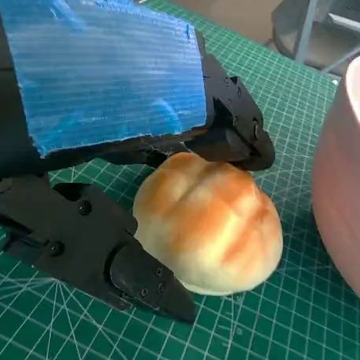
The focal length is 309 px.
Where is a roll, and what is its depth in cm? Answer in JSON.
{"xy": [207, 223], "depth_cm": 13.6}
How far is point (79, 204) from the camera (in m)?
0.081
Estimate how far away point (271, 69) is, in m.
0.352
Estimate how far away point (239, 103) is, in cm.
11.9
